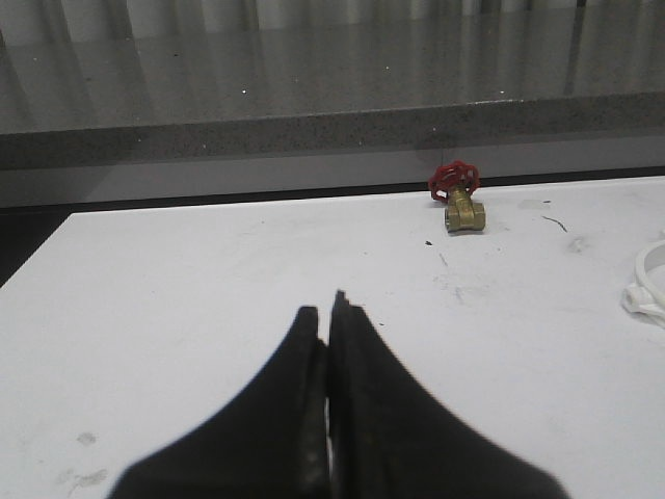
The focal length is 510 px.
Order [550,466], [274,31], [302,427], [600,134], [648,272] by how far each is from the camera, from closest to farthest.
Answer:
[302,427] → [550,466] → [648,272] → [600,134] → [274,31]

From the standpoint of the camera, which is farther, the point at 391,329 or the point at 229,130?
the point at 229,130

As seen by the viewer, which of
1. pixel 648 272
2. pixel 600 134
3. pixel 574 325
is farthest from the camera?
pixel 600 134

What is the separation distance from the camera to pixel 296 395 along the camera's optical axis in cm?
7.9

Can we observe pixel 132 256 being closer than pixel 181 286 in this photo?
No

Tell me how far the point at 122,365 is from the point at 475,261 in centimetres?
29.2

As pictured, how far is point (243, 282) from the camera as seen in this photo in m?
0.439

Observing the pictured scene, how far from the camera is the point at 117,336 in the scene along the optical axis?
38.7 cm

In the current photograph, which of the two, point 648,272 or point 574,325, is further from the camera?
point 648,272

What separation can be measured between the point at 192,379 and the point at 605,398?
0.847 feet

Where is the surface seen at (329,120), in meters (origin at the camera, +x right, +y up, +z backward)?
(-0.004, 0.111, -0.534)

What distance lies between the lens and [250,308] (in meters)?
0.406

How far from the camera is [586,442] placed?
280mm

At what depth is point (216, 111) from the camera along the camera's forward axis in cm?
56.3

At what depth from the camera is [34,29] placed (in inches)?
43.60

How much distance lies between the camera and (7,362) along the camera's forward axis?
368 millimetres

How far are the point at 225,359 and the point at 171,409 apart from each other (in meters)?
0.049

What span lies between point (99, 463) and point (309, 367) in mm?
259

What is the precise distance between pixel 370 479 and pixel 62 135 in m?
0.576

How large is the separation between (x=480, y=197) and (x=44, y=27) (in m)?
1.040

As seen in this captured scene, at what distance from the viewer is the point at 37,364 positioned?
0.365 m

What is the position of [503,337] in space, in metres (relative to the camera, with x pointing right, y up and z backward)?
(0.119, -0.077, -0.357)

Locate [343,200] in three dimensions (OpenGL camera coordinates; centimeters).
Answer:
(1.1, 2.9, -56.8)
